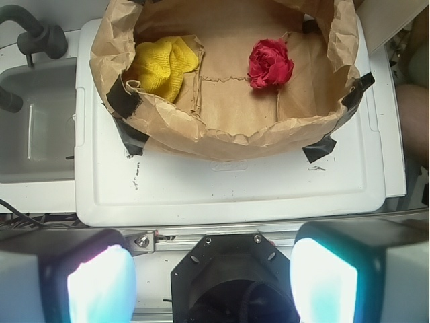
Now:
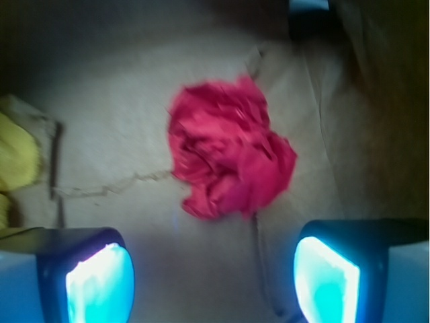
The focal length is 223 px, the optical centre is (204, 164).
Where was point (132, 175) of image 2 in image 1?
[229, 76]
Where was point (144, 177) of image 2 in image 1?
[234, 78]
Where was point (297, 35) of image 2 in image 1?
[304, 31]
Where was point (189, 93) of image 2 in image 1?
[261, 42]
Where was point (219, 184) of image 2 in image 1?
[266, 73]
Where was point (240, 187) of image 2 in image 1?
[274, 67]
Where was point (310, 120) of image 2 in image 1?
[305, 66]
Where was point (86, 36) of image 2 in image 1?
[220, 20]
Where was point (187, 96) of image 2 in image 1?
[260, 43]
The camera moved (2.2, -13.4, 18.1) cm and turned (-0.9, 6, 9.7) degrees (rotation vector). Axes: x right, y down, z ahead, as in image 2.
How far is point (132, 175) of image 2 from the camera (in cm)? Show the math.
In image 1: (229, 76)
Lens distortion: small
With the camera's turn undone = (229, 76) rotated by (0.9, -6, -9.7) degrees = (190, 71)
Disparity in y = 71 - 175 = -104 px
Pixels from centre = 71 - 164 = -93 px
Depth = (focal length * move down - pixels from centre * move ahead) / disparity = (223 * (-13.4) - (-93) * 18.1) / (-104) = (-2988.2 - (-1683.3)) / (-104) = -1304.9 / (-104) = 12.5 cm
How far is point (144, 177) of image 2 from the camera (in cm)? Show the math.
In image 1: (234, 78)
Lens distortion: small
With the camera's turn undone = (234, 78) rotated by (0.9, -6, -9.7) degrees = (196, 73)
Disparity in y = 73 - 177 = -104 px
Pixels from centre = 73 - 164 = -91 px
Depth = (focal length * move down - pixels from centre * move ahead) / disparity = (223 * (-13.4) - (-91) * 18.1) / (-104) = (-2988.2 - (-1647.1)) / (-104) = -1341.1 / (-104) = 12.9 cm
